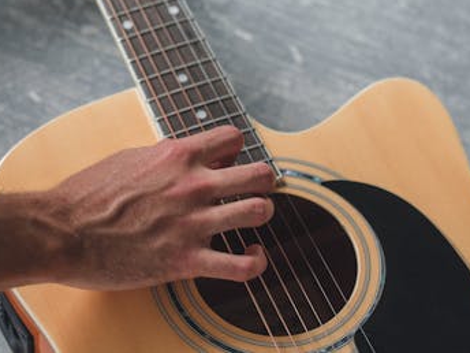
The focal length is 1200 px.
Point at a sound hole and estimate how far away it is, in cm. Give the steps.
Pixel: (288, 272)
Opposite edges: (224, 319), (343, 230)
Span in the image = sqrt((343 - 224)^2 + (319 - 230)^2) = 149 px
Real span: about 9.3 cm
Depth = focal length * real span / span in the image = 1200 * 9.3 / 149 = 74.9 cm
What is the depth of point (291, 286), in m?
0.751
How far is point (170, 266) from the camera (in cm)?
73.4
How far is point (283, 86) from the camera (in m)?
1.007
